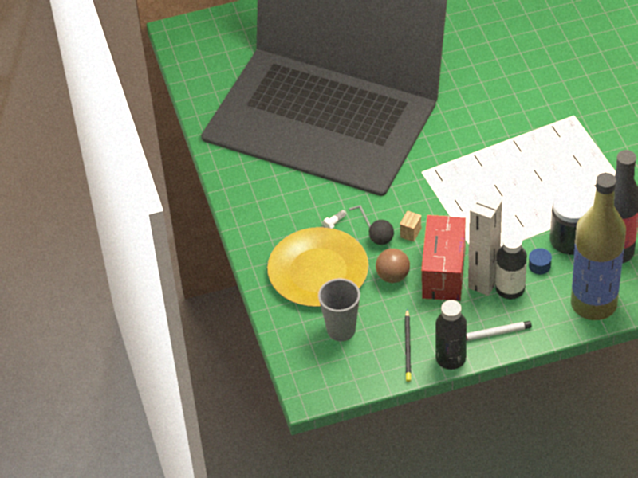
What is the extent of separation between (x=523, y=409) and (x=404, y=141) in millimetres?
877

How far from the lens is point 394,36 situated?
11.393 ft

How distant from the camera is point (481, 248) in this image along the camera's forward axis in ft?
10.392

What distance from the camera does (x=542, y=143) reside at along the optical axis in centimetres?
345.8

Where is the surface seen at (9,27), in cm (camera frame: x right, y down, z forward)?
(-76.3, -52.1, 490.3)

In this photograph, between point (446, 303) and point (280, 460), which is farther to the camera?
point (280, 460)

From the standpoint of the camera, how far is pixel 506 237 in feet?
10.401

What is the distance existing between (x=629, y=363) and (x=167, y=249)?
5.664 feet

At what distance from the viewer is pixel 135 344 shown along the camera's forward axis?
3831mm

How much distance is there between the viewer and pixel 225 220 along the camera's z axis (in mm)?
3380

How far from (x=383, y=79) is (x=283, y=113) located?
19.0cm

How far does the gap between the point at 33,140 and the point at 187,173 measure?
2.450 feet

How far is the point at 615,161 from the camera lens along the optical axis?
3424 millimetres

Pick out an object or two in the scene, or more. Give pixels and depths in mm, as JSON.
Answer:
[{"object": "bolt", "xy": [333, 219], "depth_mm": 3351}, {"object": "laptop", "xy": [336, 88], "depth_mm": 3549}]

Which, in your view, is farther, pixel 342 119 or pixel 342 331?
pixel 342 119

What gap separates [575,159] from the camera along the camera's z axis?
343.0 cm

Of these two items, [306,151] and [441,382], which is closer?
[441,382]

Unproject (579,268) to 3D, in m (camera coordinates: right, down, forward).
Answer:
(0.409, 0.046, 3.132)
